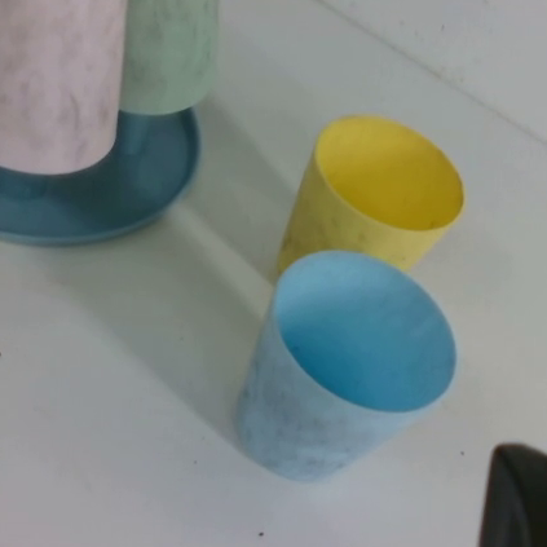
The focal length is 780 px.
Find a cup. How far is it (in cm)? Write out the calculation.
Pixel: (354, 358)
Opposite edges: (315, 480), (387, 264)
Size in pixels = √((387 − 315)² + (480 − 264)²) = 228 px
Actual size ≈ 9.9 cm
Distance from the camera = focal length × actual size / size in pixels = 780 × 9.9 / 228 = 33.9 cm
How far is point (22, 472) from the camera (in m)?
0.318
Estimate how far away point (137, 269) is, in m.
0.396
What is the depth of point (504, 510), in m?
0.107
